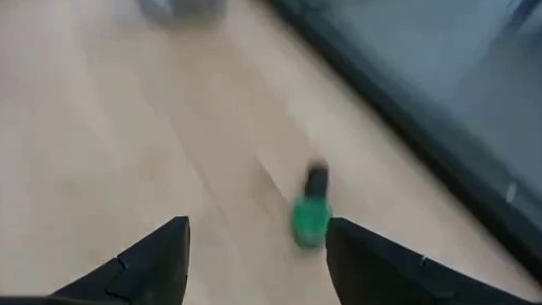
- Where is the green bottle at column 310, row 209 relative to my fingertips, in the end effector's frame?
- right 4.7 cm / down 4.7 cm / forward 10.3 cm
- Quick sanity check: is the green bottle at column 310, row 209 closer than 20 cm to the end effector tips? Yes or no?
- yes
